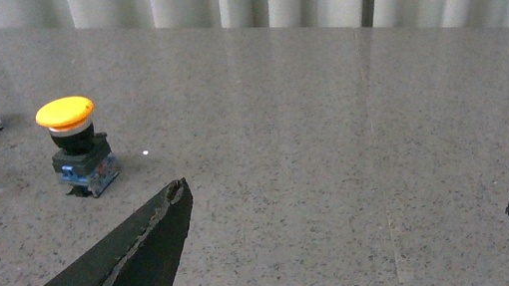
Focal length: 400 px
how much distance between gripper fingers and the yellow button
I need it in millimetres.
269mm
